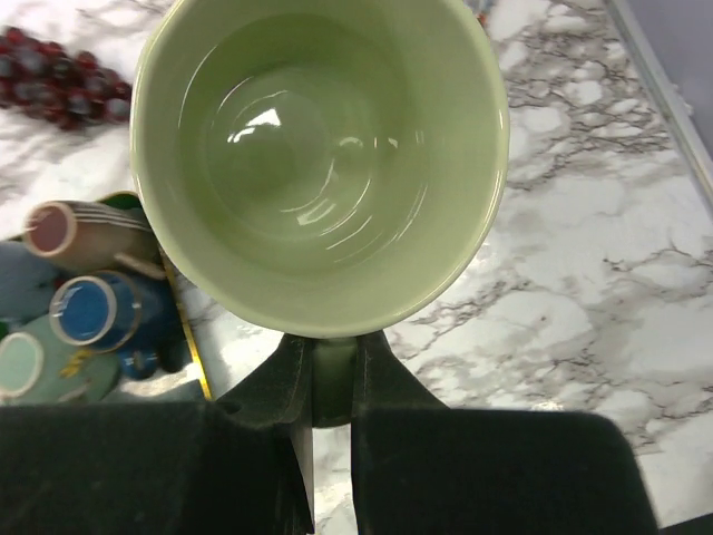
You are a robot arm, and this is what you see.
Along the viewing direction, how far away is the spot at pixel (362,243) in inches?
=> I'd say 5.7 inches.
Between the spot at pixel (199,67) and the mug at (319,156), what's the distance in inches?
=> Around 1.9 inches.
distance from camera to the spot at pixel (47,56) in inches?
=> It's 15.0 inches away.
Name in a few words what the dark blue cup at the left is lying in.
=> a tray with a yellow edge
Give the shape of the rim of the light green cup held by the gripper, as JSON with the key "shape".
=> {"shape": "round"}
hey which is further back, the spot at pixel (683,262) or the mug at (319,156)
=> The spot at pixel (683,262), it's more distant.
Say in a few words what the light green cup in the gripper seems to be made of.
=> glazed ceramic
